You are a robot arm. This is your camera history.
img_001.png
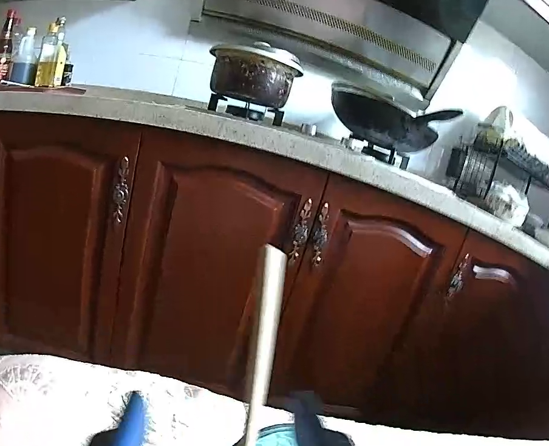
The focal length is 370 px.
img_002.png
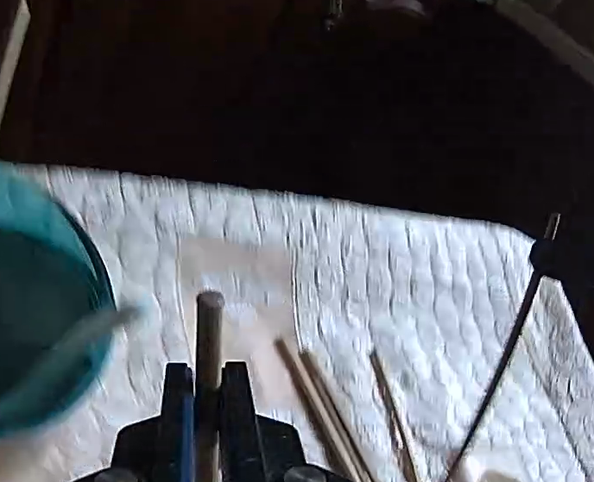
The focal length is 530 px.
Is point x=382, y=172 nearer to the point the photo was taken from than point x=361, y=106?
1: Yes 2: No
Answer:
2
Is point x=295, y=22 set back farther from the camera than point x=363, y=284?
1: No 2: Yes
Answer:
2
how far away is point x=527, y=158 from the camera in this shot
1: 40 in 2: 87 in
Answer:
1
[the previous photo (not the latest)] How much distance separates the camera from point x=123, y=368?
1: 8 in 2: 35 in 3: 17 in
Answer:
2
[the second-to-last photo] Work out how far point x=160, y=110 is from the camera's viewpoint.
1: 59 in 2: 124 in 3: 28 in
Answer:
3
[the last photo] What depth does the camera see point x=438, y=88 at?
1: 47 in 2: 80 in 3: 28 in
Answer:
1
